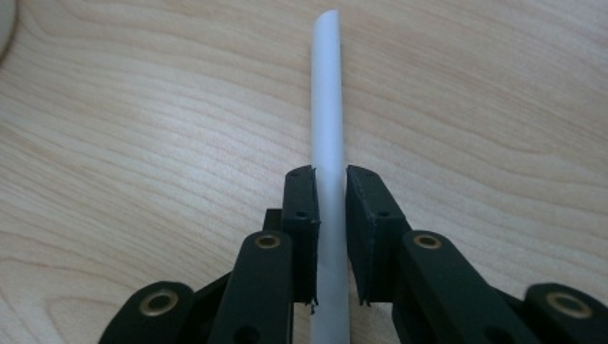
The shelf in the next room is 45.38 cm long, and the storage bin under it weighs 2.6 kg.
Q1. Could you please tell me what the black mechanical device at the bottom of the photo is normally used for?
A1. It is a gripper, which is normally used for grasping and holding objects.

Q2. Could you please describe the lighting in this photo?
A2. The lighting is soft and rather dim, with a paler sheen on the left side of the surface.

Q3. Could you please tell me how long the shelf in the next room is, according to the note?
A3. According to the note, the shelf in the next room is 45.38 cm long.

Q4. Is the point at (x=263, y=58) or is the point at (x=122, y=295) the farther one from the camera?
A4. point at (x=263, y=58)

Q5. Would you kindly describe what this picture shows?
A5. The picture shows a black two-jawed gripper around a long, slender white tube-like object with a slanted tip, above a light wood-grain surface.

